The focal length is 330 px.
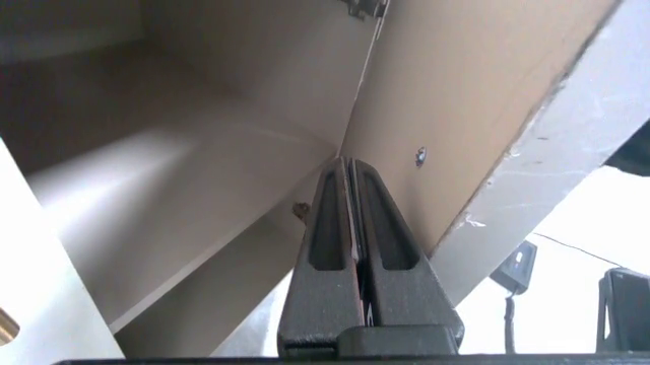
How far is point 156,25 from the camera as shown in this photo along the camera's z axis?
0.60 meters

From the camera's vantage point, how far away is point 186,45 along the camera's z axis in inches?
22.87

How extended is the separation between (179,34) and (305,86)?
0.27 metres

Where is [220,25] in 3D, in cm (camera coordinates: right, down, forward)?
(-16.1, -25.3, 52.1)

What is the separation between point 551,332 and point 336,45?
2.766ft

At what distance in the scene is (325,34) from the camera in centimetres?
43.1

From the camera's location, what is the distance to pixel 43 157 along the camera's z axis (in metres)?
0.38

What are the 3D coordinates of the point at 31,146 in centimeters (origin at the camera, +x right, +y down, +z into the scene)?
(-34.6, -4.8, 39.2)

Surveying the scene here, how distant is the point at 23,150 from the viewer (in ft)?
1.28

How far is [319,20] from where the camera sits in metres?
0.43

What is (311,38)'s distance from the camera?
0.45 m

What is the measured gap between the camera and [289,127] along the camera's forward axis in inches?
20.70

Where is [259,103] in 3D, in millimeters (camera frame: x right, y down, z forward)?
(-105, -137, 551)

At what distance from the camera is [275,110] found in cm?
53.9
